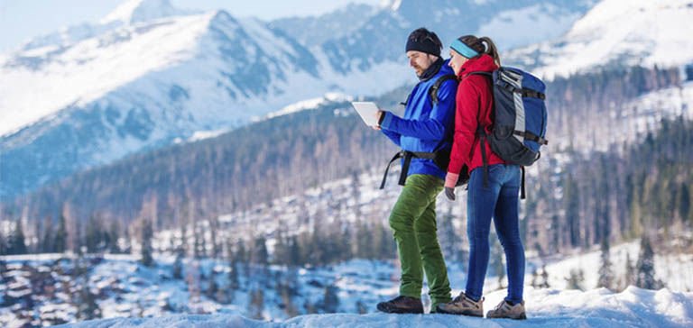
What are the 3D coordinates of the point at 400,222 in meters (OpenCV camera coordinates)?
(0.71, 0.77, 11.12)

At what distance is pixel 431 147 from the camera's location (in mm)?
11078

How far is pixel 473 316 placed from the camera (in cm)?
1088

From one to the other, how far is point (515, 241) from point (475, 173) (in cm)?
115

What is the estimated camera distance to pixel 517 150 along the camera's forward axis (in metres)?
10.6

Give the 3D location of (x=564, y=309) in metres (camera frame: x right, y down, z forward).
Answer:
(3.23, 2.16, 12.41)

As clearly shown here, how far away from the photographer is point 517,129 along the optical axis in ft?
34.6

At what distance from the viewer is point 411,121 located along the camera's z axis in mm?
10922

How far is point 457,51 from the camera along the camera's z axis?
10.8m

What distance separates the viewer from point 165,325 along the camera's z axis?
34.2 feet

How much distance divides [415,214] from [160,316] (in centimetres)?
364

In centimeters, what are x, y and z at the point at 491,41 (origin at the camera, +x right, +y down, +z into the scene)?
(187, -158, 1082)

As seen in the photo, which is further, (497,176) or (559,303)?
(559,303)

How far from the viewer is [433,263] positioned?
38.1 ft

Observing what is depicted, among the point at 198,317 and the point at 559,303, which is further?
the point at 559,303

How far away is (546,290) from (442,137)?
4.94 meters

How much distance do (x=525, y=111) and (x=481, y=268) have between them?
7.03ft

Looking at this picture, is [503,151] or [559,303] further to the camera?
[559,303]

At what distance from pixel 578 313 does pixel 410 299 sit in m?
2.66

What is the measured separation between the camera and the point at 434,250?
1162 centimetres

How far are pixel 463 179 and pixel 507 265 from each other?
1.33 meters
